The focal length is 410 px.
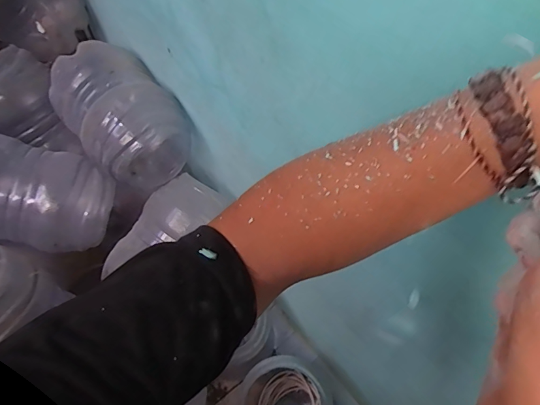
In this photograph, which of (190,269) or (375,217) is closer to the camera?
(375,217)

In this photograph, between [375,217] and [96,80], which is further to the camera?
[96,80]

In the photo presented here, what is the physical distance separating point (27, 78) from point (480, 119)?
3.719ft

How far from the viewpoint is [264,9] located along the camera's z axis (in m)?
0.506

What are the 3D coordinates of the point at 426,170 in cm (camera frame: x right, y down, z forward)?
(7.9, -1.6, 21.1)

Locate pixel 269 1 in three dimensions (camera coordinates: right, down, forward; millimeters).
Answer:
(-1, -238, 491)

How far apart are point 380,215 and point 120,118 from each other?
2.604ft

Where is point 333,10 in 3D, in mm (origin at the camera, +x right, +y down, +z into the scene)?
(66, -202, 436)

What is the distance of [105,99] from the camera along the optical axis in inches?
36.43

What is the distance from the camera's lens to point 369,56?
0.447 m

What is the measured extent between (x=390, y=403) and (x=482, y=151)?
1174mm

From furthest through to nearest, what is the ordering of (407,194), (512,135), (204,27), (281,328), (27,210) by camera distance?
(281,328)
(27,210)
(204,27)
(407,194)
(512,135)

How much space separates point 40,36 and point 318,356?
125.1cm

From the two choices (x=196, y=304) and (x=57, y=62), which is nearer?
(x=196, y=304)

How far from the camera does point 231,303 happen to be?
25.9 centimetres

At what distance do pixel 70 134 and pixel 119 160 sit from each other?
302 millimetres

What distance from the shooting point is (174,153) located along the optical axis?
3.400 feet

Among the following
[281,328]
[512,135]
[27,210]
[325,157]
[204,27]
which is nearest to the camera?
[512,135]

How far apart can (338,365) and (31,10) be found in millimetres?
1311

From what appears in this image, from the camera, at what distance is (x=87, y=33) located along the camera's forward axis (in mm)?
1200

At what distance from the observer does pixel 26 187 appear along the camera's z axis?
3.034 feet

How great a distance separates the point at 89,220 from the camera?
3.257 ft

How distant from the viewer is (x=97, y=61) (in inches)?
36.28
